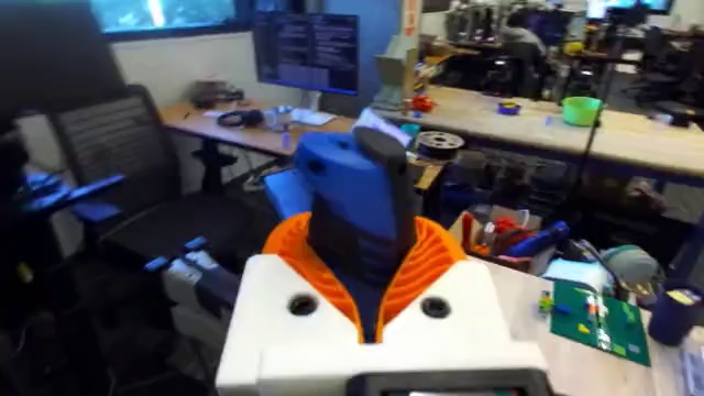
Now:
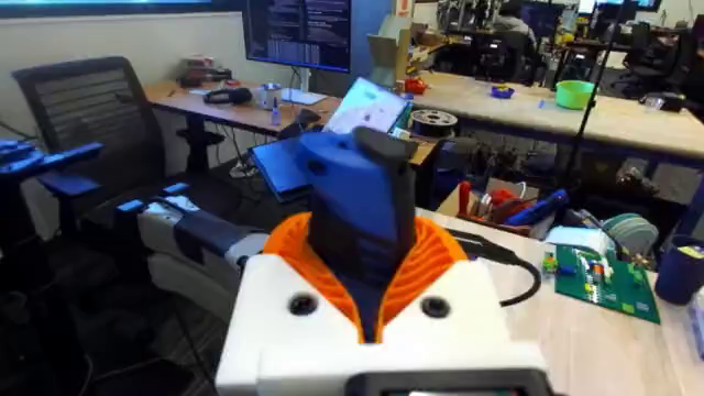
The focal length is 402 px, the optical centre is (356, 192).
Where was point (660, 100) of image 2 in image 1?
[669, 116]
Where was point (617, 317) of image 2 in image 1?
[609, 359]
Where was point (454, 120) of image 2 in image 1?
[461, 142]
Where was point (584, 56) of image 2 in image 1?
[591, 72]
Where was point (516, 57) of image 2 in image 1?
[524, 69]
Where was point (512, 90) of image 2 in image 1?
[519, 106]
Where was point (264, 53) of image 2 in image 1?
[275, 75]
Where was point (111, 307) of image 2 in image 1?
[130, 323]
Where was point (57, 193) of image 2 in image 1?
[82, 218]
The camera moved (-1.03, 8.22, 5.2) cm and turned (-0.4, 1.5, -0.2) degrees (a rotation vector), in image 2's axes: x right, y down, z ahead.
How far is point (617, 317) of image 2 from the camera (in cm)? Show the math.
In image 1: (609, 359)
Lens distortion: small
Without the rotation = (609, 359) rotated by (0.4, -1.5, 0.2) degrees = (593, 354)
Disparity in y = 354 - 317 = 37 px
Pixels from centre = 354 - 192 = 162 px
Depth = (focal length * move down - pixels from centre * move ahead) / disparity = (402 * 8.22 - 162 * 5.2) / 37 = (3304.44 - 842.4) / 37 = 2462.04 / 37 = 66.5 cm
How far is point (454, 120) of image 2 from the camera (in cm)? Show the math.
In image 1: (461, 142)
Lens distortion: small
Without the rotation = (461, 142) rotated by (0.4, -1.5, 0.2) degrees = (450, 140)
Disparity in y = 140 - 120 = 20 px
Pixels from centre = 140 - 192 = -52 px
Depth = (focal length * move down - pixels from centre * move ahead) / disparity = (402 * 8.22 - (-52) * 5.2) / 20 = (3304.44 - (-270.4)) / 20 = 3574.84 / 20 = 178.7 cm
